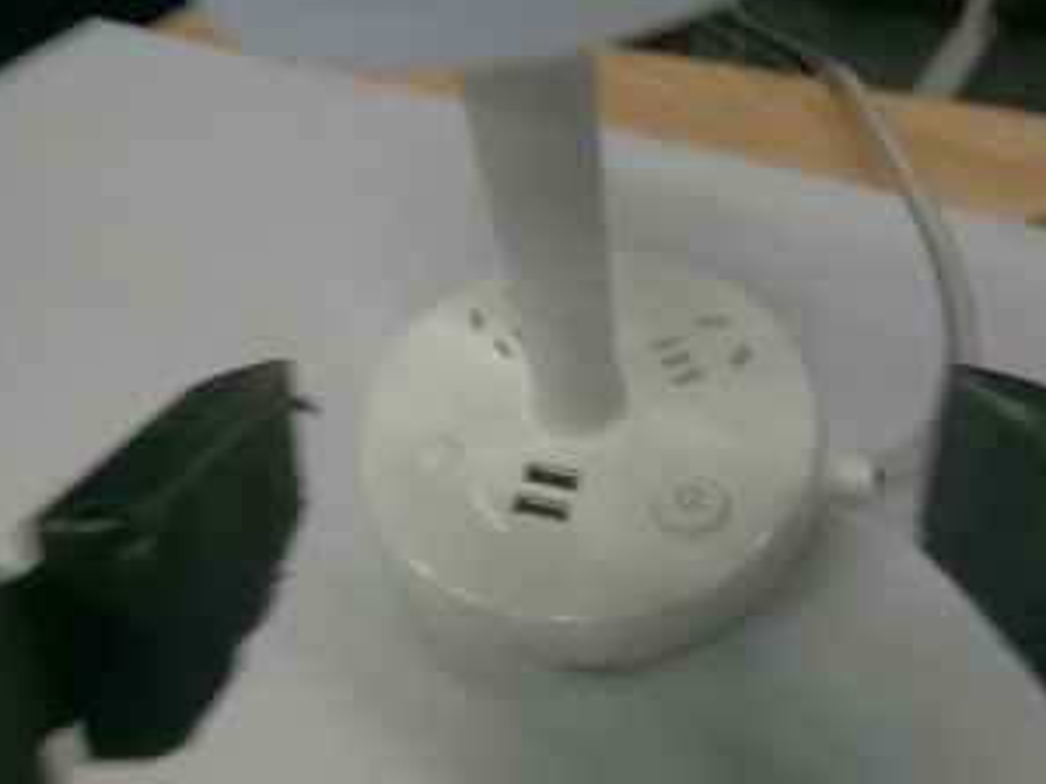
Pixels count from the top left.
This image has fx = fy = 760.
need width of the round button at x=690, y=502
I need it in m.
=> 0.016
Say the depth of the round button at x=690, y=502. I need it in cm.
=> 16.8
